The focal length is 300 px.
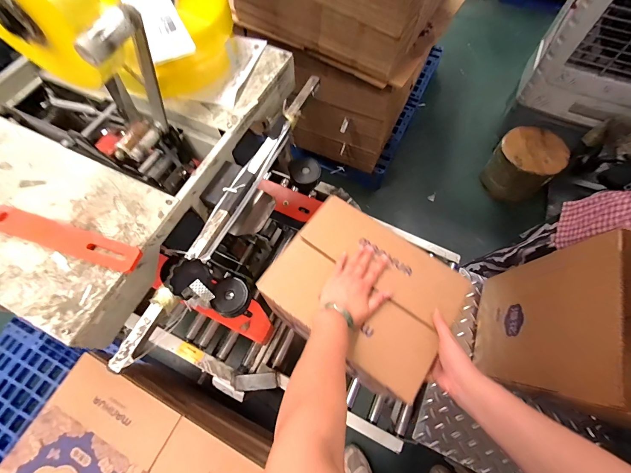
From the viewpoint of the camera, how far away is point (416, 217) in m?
1.693

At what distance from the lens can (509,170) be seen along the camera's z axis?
151.1cm

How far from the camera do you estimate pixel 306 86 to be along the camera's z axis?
704 millimetres

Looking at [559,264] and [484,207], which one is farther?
[484,207]

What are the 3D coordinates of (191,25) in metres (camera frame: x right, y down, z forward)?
(-0.242, -0.412, 0.586)

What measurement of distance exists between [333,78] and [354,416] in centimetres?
114.0

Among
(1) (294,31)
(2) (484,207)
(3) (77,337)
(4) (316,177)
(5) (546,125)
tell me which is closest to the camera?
(3) (77,337)

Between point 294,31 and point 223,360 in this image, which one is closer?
point 223,360

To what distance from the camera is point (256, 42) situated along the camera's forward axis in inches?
26.95

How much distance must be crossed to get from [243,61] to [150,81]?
0.850 ft

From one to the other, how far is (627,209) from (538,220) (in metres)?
1.103

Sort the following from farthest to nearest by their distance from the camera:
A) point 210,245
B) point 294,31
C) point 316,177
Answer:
point 294,31 > point 316,177 > point 210,245

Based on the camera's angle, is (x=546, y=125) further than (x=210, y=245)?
Yes

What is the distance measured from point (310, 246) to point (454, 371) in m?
0.335

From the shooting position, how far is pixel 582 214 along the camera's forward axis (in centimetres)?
71.2

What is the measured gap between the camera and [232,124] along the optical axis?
586mm

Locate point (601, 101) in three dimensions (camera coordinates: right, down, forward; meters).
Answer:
(1.275, -0.601, 1.337)

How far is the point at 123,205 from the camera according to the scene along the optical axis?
1.677ft

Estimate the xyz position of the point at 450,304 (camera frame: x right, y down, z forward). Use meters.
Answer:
(0.258, 0.130, 0.575)

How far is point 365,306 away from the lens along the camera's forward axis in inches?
21.66

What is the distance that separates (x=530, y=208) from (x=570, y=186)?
1.169ft

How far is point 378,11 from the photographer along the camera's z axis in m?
0.815

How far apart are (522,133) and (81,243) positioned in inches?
72.47
